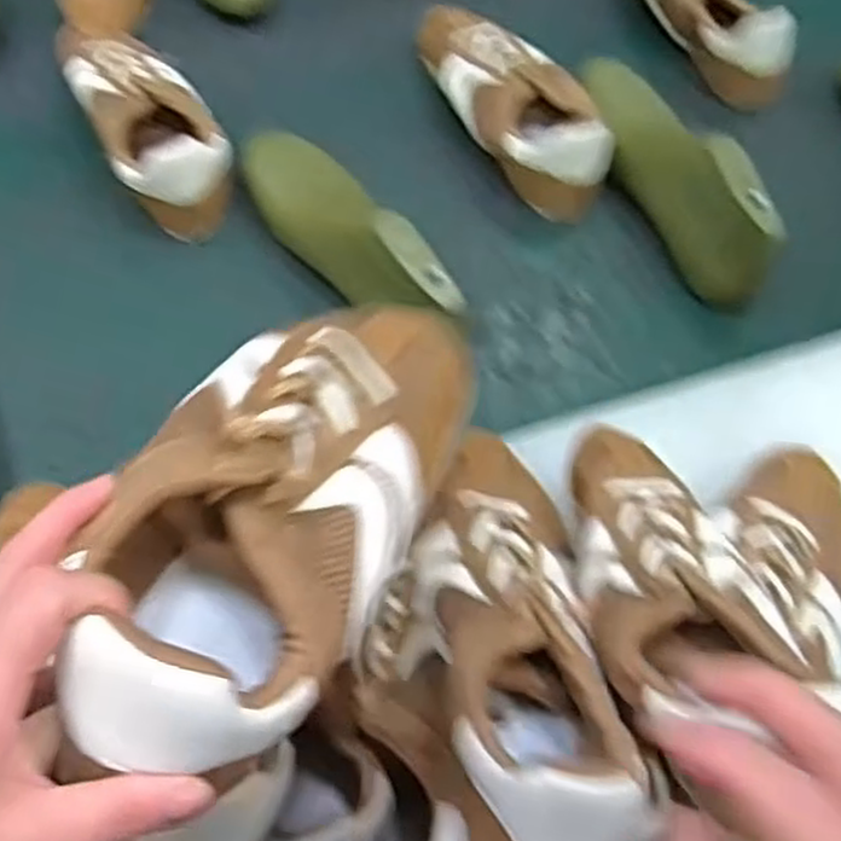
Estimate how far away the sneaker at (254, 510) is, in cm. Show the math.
Edges: (363, 309), (125, 774)
Physical size across the view ≈ 20.5 cm
Apparent size = √((363 - 125)² + (774 - 309)²) = 522 px
Focal length ≈ 900 px
Distance = focal length × physical size / apparent size = 900 × 20.5 / 522 = 35.3 cm
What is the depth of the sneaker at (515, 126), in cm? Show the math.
Edges: (433, 8), (590, 205)
Physical size across the view ≈ 22.7 cm
Apparent size = √((590 - 433)² + (205 - 8)²) = 252 px
Distance = focal length × physical size / apparent size = 900 × 22.7 / 252 = 81.1 cm
